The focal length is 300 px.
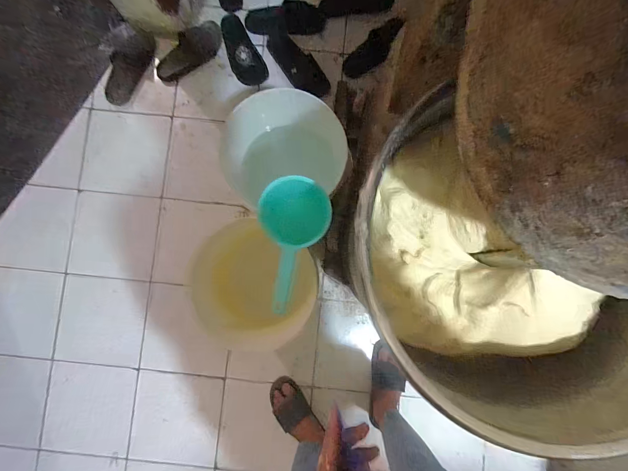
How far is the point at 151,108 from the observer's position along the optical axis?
3.409 ft

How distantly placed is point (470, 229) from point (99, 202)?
3.878ft

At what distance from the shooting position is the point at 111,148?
3.524 ft

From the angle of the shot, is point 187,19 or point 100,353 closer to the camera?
point 187,19

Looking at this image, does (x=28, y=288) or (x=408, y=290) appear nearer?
(x=408, y=290)

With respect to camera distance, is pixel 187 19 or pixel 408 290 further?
pixel 187 19

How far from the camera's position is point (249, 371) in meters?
1.043

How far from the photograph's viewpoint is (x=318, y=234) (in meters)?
0.595

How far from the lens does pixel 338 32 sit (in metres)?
1.059

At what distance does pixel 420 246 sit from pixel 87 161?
1136 millimetres

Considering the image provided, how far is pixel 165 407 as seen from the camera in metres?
1.138

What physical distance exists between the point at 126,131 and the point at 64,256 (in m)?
0.473

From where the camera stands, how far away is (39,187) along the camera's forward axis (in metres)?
0.999

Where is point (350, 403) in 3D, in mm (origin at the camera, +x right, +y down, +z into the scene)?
(126, 579, 1040)

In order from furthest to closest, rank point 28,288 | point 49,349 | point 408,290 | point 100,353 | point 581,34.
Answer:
1. point 100,353
2. point 49,349
3. point 28,288
4. point 408,290
5. point 581,34

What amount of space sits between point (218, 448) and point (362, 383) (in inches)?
21.09

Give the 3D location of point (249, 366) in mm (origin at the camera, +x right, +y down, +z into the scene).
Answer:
(-224, 451, 1040)

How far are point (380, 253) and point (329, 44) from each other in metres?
0.868

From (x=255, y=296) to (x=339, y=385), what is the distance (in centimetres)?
42.6

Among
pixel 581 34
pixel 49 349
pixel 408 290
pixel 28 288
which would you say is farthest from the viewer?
pixel 49 349

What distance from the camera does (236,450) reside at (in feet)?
3.446

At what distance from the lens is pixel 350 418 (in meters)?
1.030

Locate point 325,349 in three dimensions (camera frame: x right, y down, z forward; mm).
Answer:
(39, 395, 1051)
